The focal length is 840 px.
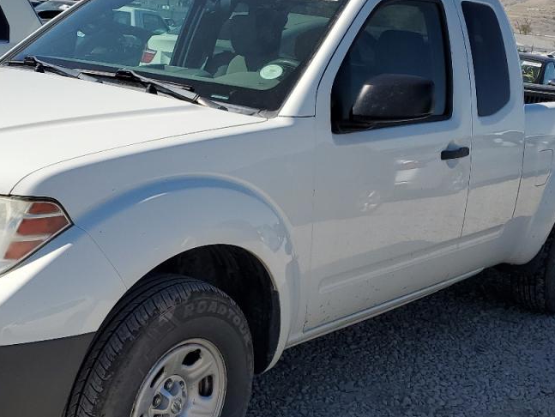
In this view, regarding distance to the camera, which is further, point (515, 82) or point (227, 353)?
point (515, 82)

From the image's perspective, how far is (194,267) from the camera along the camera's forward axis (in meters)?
3.12

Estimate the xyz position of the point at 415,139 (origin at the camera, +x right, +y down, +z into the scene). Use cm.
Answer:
(60, -30, 376)

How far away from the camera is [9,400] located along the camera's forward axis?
2.26 m

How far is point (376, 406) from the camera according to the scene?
157 inches

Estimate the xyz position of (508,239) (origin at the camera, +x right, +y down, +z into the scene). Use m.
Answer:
(1.29, 0.18, 4.84)

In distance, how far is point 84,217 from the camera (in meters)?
2.39

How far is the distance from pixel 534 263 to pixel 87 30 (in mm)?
3098

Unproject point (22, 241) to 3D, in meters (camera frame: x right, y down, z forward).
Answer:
(-0.70, 0.09, 2.27)

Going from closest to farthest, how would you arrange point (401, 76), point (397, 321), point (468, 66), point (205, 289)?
point (205, 289) < point (401, 76) < point (468, 66) < point (397, 321)

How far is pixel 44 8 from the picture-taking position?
972cm

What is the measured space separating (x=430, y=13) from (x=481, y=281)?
2.58m

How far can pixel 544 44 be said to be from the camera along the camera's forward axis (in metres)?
54.9

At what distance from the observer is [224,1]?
149 inches

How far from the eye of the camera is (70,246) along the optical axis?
2.32m

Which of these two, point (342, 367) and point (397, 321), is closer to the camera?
point (342, 367)

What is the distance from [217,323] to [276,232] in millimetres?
427

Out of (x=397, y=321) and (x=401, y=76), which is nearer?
(x=401, y=76)

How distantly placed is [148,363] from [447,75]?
2.26 m

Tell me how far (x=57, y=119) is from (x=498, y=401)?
2650mm

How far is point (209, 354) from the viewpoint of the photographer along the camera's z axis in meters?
2.89

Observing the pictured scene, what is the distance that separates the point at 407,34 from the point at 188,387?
200 cm

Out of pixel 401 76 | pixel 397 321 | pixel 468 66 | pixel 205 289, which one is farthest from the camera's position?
pixel 397 321
